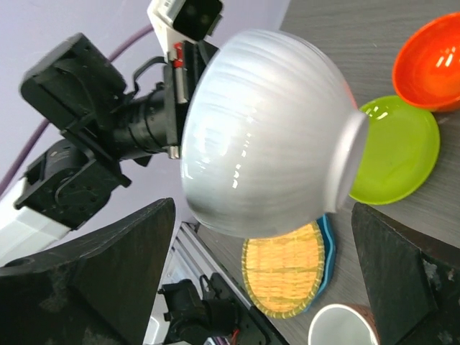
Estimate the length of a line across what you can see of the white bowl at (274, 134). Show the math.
Real size ≈ 10.0 cm
Opposite edges: (246, 237), (301, 39)
Apparent size = √((301 - 246)² + (237 - 39)²) = 205 px
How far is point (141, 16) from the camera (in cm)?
60.3
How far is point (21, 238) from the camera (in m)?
0.283
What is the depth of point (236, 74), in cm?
13.4
